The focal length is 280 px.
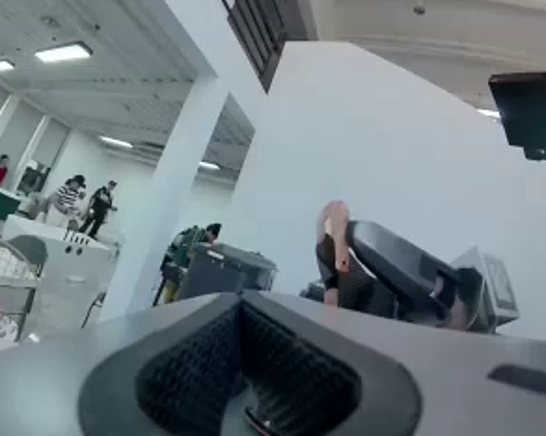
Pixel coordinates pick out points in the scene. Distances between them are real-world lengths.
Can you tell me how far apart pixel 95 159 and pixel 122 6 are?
4.007 metres

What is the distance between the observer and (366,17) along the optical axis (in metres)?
4.507

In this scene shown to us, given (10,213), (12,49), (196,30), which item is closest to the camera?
(196,30)

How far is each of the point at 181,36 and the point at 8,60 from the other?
3698 mm

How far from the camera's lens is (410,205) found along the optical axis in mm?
2476

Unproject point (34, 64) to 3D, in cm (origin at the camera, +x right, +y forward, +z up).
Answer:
(-375.8, 299.7, 225.7)

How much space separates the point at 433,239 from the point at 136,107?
426.5 centimetres

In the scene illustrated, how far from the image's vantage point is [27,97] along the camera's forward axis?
3.883 m

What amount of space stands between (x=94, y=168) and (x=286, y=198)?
4.312 m

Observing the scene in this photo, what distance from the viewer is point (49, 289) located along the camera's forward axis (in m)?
2.832

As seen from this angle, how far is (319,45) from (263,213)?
2.071 metres

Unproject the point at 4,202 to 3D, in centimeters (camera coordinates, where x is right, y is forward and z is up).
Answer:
(-469.8, 370.1, 0.6)

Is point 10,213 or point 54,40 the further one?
point 10,213

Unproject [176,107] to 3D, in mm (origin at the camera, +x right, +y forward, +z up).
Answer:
(-1327, 3480, 1501)

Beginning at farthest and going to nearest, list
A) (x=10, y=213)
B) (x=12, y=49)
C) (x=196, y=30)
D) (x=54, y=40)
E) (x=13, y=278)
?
(x=10, y=213) → (x=12, y=49) → (x=54, y=40) → (x=196, y=30) → (x=13, y=278)

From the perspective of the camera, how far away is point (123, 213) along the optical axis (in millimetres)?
5115

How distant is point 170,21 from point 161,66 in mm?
1172

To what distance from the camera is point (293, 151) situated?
2.779 metres

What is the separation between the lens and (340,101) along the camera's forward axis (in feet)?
8.969

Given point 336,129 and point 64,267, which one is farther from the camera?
point 64,267

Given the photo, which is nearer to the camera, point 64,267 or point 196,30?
point 196,30

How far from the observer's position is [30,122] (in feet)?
13.626

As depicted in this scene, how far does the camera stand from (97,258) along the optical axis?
12.284ft
